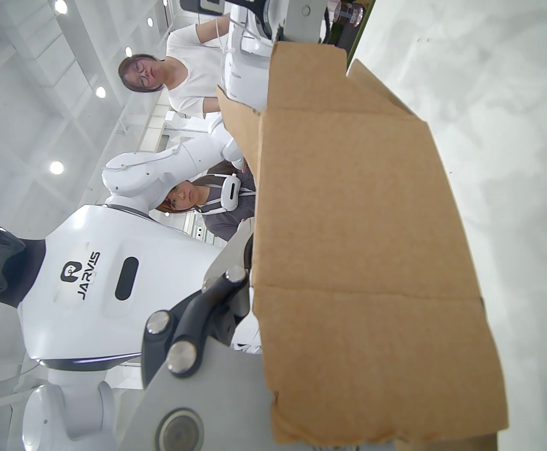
Estimate the distance from the camera to pixel (62, 66).

~331.2 cm

What distance separates pixel (207, 30) from the camera?

~89.7 cm

How far away does pixel (97, 314) sit from the point where this was shot?

~28.9 cm

Is pixel (65, 140) set back farther from the camera than pixel (282, 231)?

yes

Measure pixel (207, 30) to pixel (60, 77), straight line.

~460.2 cm

Checking: how far is pixel (51, 249) from my camera right now?

~31.9 cm

Pixel (51, 249) to pixel (62, 66), how far?

~536.9 cm

Can you measure pixel (282, 231) to pixel (97, 314)?

~36.6 cm

